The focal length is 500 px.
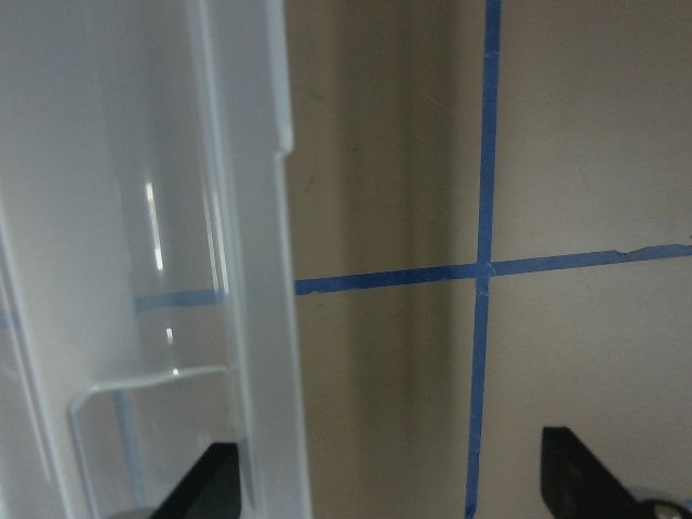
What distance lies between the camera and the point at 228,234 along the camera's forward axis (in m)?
0.297

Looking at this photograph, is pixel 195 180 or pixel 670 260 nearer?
pixel 195 180

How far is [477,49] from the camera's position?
0.301 m

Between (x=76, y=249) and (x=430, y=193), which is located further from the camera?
(x=430, y=193)

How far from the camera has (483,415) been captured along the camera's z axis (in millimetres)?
370

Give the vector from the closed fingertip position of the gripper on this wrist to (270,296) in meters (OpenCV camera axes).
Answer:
(-0.062, -0.035, 0.152)

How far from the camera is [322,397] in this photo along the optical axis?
338mm

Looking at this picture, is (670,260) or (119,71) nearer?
(119,71)

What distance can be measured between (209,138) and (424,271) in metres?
0.157

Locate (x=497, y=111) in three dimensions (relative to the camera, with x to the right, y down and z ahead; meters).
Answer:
(0.091, -0.090, 0.313)

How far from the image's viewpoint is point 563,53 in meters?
0.313

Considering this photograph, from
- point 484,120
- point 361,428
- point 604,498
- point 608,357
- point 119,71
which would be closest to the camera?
point 604,498

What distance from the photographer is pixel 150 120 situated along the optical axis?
272 mm

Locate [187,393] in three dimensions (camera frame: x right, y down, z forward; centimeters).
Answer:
(-10.4, 8.7, 31.6)

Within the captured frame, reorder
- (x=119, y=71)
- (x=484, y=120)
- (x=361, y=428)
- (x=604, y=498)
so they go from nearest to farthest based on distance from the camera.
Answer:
(x=604, y=498) < (x=119, y=71) < (x=484, y=120) < (x=361, y=428)

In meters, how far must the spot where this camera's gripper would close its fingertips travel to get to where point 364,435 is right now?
0.204

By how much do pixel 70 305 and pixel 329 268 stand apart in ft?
0.497

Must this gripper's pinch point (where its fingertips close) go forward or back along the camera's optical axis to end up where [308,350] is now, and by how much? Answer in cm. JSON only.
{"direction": "forward", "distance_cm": 16.7}

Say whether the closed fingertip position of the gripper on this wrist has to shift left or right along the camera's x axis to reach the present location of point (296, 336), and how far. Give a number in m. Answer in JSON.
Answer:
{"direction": "left", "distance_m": 0.047}

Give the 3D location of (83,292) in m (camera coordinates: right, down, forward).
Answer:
(-0.154, 0.021, 0.287)

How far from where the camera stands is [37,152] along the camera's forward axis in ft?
0.865

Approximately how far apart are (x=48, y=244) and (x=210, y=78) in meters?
0.129

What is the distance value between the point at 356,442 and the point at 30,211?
25.0 cm

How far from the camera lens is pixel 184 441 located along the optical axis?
32.4 centimetres

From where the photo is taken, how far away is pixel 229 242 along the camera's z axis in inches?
11.73

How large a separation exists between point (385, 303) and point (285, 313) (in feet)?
0.215

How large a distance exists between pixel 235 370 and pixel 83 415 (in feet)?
0.308
